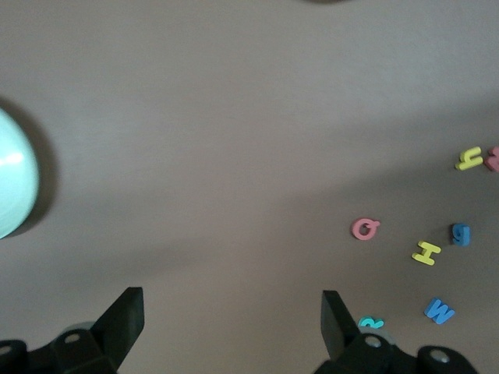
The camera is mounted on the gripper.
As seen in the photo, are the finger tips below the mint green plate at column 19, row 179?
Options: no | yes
yes
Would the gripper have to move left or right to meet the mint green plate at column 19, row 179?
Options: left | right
left
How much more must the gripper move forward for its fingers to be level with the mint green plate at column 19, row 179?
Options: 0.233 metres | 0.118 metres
0.233 metres
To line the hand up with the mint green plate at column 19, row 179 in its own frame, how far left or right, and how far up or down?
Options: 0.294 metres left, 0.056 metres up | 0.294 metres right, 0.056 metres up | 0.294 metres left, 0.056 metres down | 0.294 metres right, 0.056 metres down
0.294 metres left, 0.056 metres up
